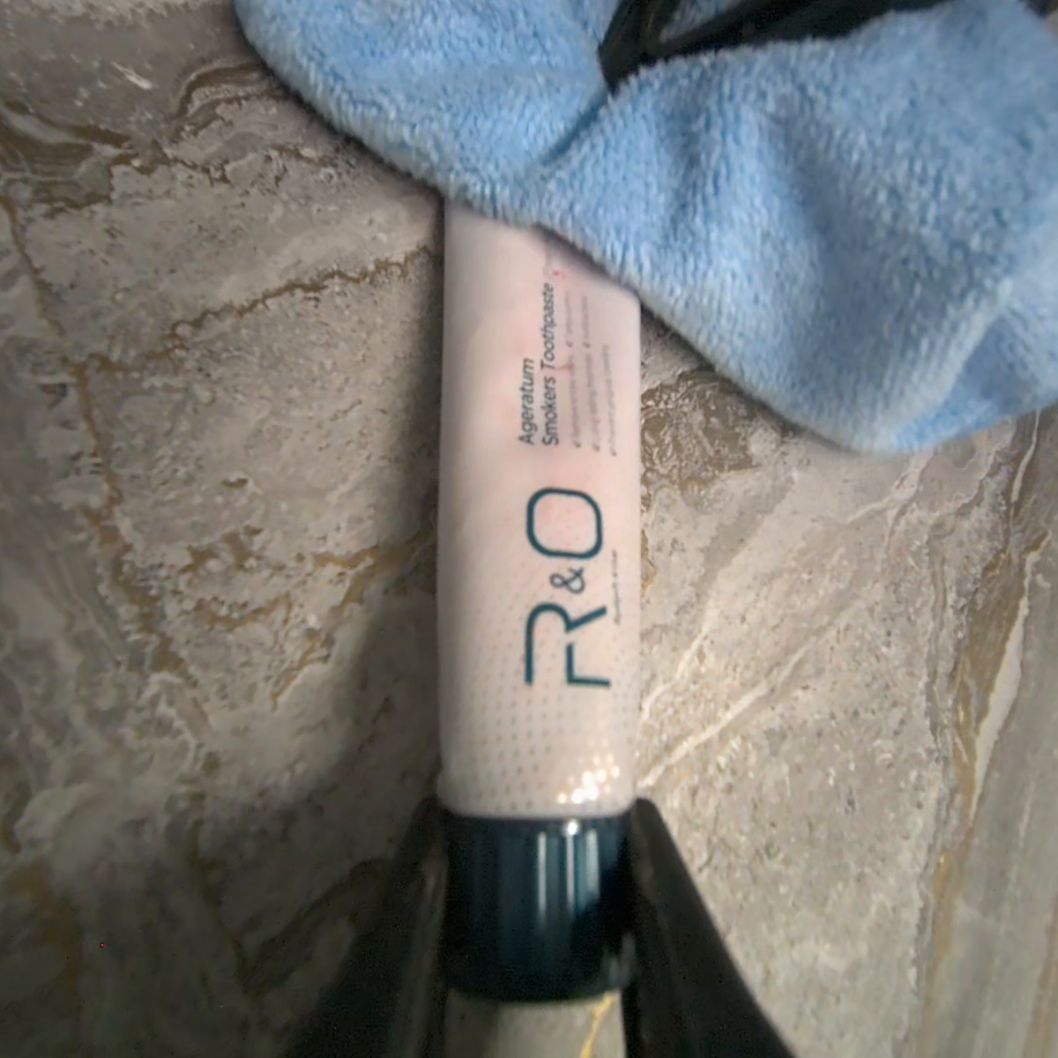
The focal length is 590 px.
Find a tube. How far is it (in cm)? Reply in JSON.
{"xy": [541, 324], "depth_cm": 11.1}
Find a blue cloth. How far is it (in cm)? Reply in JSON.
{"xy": [823, 196], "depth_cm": 11.7}
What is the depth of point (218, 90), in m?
0.126
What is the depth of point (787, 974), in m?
0.116
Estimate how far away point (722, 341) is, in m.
0.131
